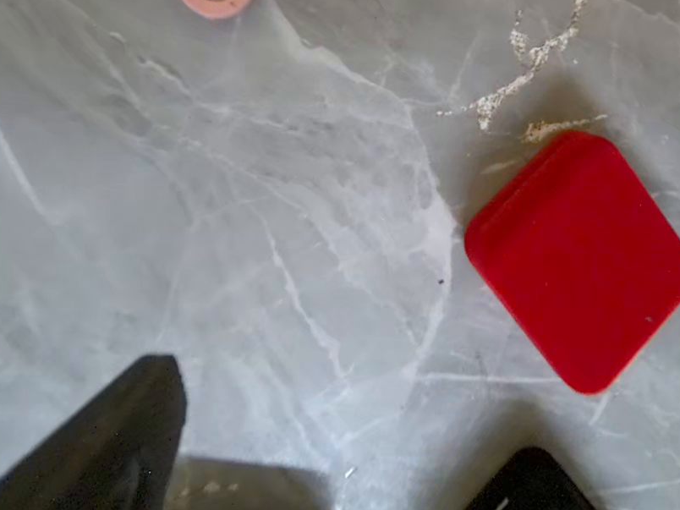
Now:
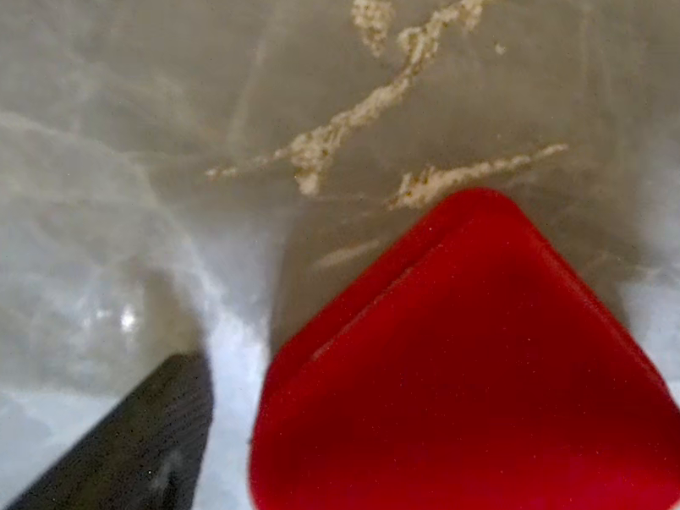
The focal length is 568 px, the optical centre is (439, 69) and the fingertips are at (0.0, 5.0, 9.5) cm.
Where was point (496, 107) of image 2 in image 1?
[573, 91]
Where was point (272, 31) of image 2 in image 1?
[475, 44]
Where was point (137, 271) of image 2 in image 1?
[397, 165]
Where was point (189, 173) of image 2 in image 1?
[429, 112]
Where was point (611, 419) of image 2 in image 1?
[655, 244]
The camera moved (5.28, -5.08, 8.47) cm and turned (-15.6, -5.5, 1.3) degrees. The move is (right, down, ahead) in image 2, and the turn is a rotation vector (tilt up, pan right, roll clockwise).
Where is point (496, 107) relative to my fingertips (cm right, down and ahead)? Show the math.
Same point in image 1: (573, 91)
Lens distortion: small
With the camera's turn undone = (573, 91) rotated by (15.6, 5.5, -1.3) degrees = (636, -72)
Shift in y = -72 − 107 = -179 px
Pixels from centre = -72 − 69 = -141 px
Depth = (focal length × move down − pixels from centre × move ahead) ÷ shift = (568 × (-5.08) − (-141) × 8.47) ÷ (-179) = (-2885.44 − (-1194.27)) ÷ (-179) = -1691.17 ÷ (-179) = 9.4 cm
Right of the camera = (x − centre x) × depth ÷ focal length = (496 − 439) × 9.4 ÷ 568 = 0.9 cm
Down from the camera = (y − centre y) × depth ÷ focal length = (107 − 69) × 9.4 ÷ 568 = 0.6 cm
Offset = (right, down, depth) − fingertips = (0.9, 0.6, 9.4) − (0.0, 5.0, 9.5) = (0.9, -4.4, -0.1) cm
Between the fingers? no
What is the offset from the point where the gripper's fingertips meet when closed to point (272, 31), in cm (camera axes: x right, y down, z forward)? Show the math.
Same point in image 1: (475, 44)
Lens distortion: small
With the camera's turn undone = (475, 44) rotated by (15.6, 5.5, -1.3) degrees = (531, -120)
Shift in x = 531 − 272 = 259 px
Pixels from centre = 531 − 439 = 92 px
Depth = (focal length × move right − pixels from centre × move ahead) ÷ shift = (568 × 5.28 − 92 × 8.47) ÷ 259 = (2999.04 − 779.24) ÷ 259 = 2219.8 ÷ 259 = 8.6 cm
Right of the camera = (x − centre x) × depth ÷ focal length = (272 − 439) × 8.6 ÷ 568 = -2.5 cm
Down from the camera = (y − centre y) × depth ÷ focal length = (31 − 69) × 8.6 ÷ 568 = -0.6 cm
Offset = (right, down, depth) − fingertips = (-2.5, -0.6, 8.6) − (0.0, 5.0, 9.5) = (-2.5, -5.6, -0.9) cm
Between the fingers? no
